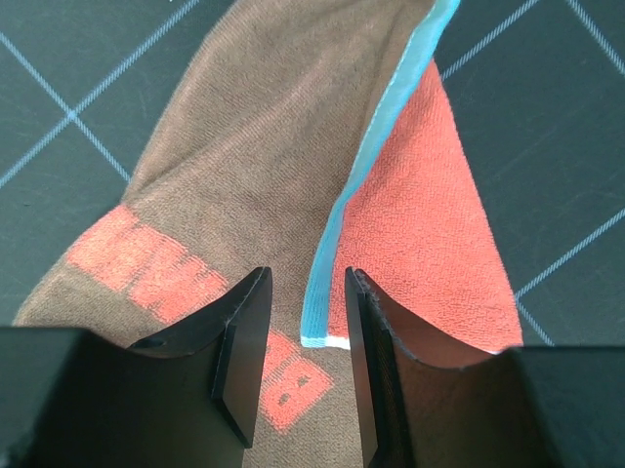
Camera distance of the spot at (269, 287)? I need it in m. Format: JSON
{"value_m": 0.139}

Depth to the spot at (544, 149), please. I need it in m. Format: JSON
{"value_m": 0.185}

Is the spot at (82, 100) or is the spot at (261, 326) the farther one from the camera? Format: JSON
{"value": "spot at (82, 100)"}

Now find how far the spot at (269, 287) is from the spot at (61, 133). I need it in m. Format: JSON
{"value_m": 0.139}

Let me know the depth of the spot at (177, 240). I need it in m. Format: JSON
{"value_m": 0.185}

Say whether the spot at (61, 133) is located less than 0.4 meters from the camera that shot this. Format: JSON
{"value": true}

